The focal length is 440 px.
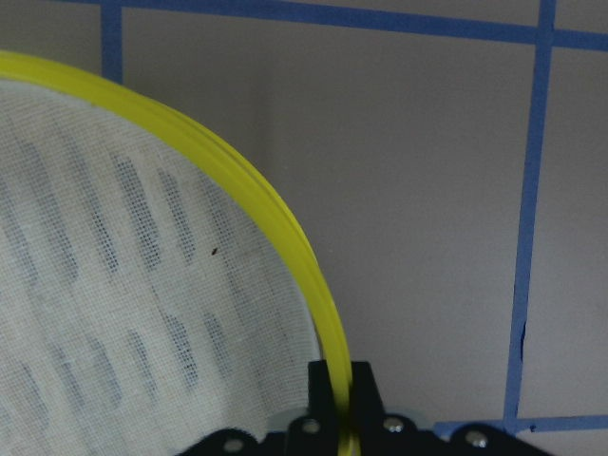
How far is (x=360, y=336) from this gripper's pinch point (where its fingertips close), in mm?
98

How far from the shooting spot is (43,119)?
14.5 cm

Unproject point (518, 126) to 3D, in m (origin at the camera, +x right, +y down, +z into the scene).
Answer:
(0.120, -0.057, 0.252)

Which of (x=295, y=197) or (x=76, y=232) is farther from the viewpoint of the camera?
(x=295, y=197)

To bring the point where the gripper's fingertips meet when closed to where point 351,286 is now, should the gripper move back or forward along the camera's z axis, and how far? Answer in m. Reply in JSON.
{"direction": "forward", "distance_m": 0.092}

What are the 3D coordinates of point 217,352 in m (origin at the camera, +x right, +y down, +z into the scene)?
(-0.036, 0.050, 0.171)

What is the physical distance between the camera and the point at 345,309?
0.828 feet

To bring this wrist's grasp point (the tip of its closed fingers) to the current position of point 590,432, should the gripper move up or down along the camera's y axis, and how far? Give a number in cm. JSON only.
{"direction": "down", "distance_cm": 7.6}

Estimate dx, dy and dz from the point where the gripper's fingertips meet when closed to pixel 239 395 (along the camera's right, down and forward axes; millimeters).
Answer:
(-38, 6, 11)

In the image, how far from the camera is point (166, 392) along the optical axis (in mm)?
171

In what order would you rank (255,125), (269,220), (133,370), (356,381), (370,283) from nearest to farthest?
(269,220) → (356,381) → (133,370) → (255,125) → (370,283)

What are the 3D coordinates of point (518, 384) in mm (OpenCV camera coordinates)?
(130, 100, 274)

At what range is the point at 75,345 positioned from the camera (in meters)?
0.17

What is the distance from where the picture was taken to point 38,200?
0.510 ft

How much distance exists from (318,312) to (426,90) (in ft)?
0.54

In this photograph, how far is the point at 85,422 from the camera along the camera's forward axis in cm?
17.1

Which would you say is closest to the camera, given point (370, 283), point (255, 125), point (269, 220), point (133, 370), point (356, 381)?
point (269, 220)

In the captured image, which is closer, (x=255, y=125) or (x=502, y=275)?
(x=255, y=125)

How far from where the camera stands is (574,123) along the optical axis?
0.840 feet

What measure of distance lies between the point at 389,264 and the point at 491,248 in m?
0.06

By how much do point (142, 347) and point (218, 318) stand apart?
0.03m

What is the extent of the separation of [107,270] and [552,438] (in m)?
0.29

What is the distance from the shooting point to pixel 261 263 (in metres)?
0.16

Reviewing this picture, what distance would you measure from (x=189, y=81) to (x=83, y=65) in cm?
5.2

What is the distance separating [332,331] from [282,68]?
6.07 inches

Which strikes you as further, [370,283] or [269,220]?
[370,283]

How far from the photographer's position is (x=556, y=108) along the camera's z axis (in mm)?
253
